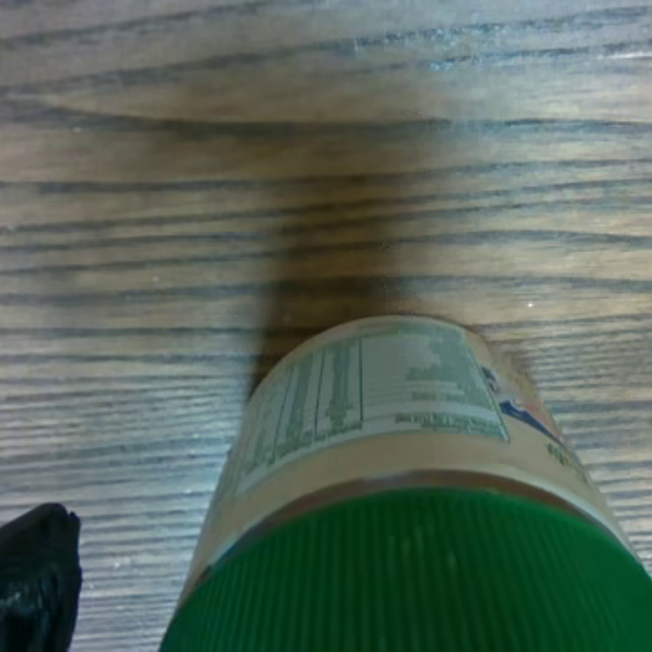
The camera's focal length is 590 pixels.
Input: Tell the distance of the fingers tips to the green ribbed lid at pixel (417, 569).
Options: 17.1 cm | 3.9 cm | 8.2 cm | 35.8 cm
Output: 3.9 cm
